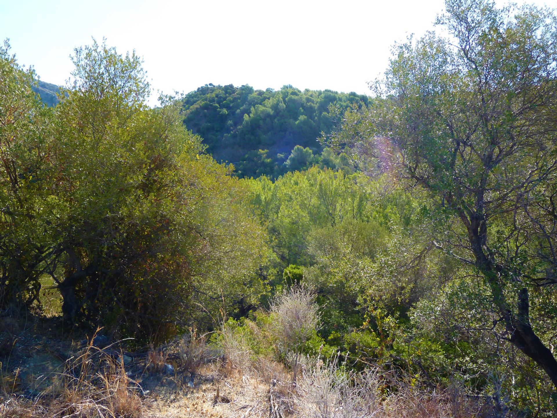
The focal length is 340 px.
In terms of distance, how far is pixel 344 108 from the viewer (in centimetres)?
771

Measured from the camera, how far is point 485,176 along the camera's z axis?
466cm

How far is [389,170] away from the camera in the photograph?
578 cm

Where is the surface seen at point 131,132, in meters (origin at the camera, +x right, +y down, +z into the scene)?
(-2.57, -1.33, 5.85)

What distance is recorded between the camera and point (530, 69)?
4.79 meters

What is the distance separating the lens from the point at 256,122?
48.6m

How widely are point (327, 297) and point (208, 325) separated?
18.6 feet

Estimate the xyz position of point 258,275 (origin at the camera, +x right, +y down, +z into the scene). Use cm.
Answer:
(-83, 270, 1373)

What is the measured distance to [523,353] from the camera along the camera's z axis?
514cm

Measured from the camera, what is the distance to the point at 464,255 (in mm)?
5398

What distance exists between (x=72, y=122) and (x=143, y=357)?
13.1 feet

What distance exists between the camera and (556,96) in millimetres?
4730

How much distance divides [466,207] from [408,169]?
3.46ft

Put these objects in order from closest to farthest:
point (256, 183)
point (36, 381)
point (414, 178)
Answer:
point (36, 381) → point (414, 178) → point (256, 183)

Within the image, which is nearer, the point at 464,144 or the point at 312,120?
the point at 464,144

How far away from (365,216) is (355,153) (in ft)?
35.2

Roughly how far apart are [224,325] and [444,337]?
3.38 meters

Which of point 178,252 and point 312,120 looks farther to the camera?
point 312,120

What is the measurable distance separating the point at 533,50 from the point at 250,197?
49.7 ft

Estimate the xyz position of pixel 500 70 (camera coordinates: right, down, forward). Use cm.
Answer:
(320, -200, 484)

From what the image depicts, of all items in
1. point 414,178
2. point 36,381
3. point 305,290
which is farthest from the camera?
point 305,290

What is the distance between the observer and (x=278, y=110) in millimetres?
48406

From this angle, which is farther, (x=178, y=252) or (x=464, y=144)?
(x=178, y=252)
